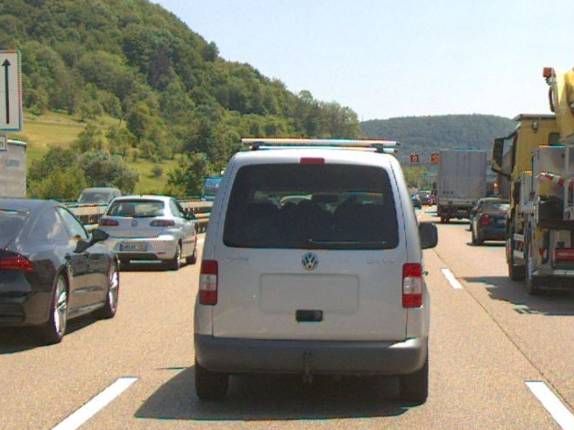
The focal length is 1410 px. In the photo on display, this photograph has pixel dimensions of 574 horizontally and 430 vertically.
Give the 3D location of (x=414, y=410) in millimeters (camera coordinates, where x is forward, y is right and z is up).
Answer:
(10071, 907, -1326)

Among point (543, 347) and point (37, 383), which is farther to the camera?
point (543, 347)

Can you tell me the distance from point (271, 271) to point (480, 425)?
172cm

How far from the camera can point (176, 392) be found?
11.0m

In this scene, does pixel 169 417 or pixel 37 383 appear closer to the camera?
pixel 169 417

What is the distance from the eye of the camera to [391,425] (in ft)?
30.5

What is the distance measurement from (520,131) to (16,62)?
10.8m

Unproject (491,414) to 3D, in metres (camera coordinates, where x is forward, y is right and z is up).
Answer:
(9.85, 1.43, -1.33)

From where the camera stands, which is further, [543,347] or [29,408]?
[543,347]

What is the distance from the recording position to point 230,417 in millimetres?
9726

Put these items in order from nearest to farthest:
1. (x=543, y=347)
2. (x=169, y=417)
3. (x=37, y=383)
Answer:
(x=169, y=417)
(x=37, y=383)
(x=543, y=347)

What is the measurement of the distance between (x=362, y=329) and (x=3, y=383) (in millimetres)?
3355

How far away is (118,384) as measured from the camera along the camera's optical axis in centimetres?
1137

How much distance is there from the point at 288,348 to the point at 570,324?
7784mm

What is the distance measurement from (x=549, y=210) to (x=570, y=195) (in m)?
0.89

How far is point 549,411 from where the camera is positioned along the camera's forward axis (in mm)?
9926

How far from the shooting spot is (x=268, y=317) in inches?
381

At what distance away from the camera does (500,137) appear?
2655 centimetres

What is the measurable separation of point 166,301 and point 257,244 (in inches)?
410

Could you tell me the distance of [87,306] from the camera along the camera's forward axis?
16.1 metres

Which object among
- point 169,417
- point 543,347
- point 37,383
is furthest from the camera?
point 543,347

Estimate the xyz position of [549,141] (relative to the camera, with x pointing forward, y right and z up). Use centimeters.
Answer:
(2549, 477, 128)

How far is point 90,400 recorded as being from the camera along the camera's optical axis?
10.5m
